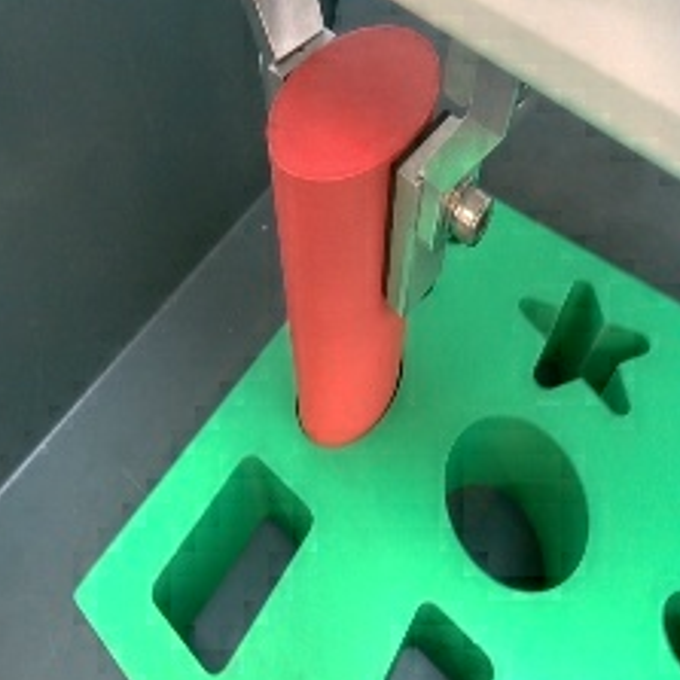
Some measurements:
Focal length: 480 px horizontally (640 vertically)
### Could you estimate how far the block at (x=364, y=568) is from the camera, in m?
0.168 meters

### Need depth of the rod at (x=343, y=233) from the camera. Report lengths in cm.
11.3 centimeters

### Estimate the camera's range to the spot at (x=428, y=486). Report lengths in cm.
18.3 centimeters

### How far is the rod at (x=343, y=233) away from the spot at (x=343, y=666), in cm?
10.7 centimeters

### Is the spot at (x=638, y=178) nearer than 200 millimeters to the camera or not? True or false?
false

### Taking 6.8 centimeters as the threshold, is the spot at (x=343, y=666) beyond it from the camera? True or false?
true

